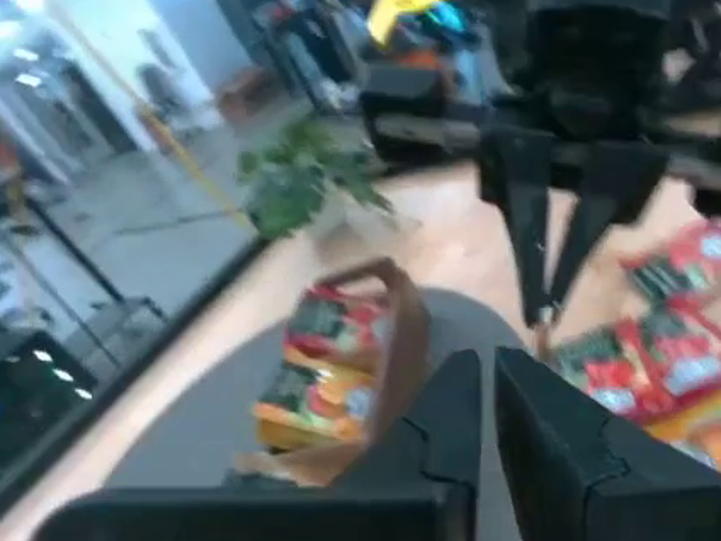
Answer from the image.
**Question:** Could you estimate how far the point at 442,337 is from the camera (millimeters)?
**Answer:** 411

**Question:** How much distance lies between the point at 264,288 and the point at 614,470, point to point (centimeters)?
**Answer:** 60.1

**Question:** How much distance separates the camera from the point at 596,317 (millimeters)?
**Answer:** 349

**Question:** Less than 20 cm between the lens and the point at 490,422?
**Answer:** nope

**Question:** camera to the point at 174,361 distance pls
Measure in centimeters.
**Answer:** 59.8

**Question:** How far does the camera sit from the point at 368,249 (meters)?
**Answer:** 0.600

